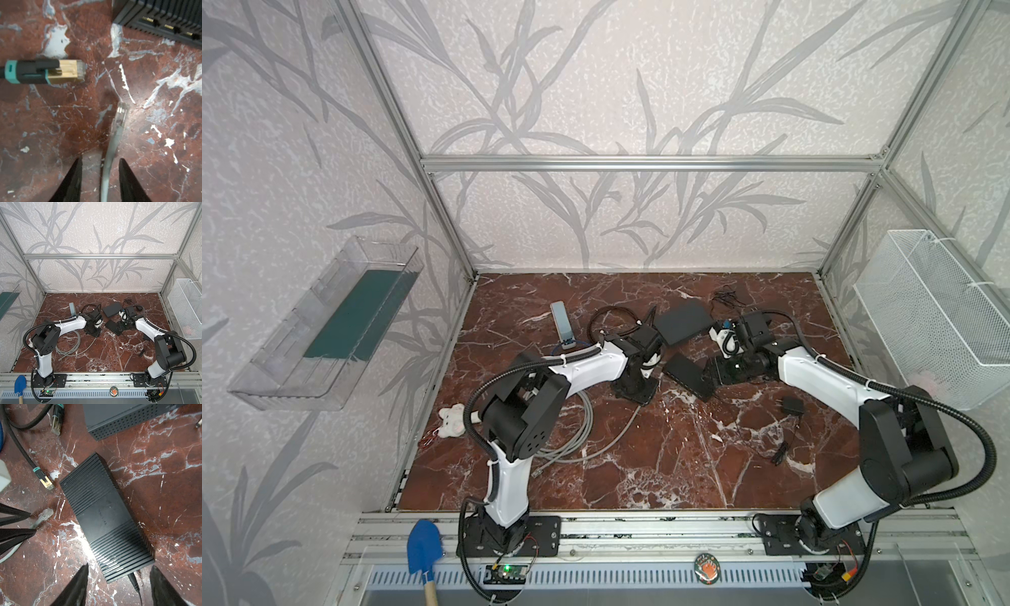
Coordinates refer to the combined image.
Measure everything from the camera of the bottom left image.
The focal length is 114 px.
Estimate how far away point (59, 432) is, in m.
0.182
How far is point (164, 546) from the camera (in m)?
0.146
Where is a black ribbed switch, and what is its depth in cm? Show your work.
Location: (107, 515)
Endpoints: (81, 463), (133, 572)
Size in pixels = √((133 - 81)² + (572 - 463)²) = 121 px
True size ≈ 13.8 cm
Distance = focal length · true size / size in pixels = 114 · 13.8 / 121 = 13.0 cm
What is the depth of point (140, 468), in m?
0.152
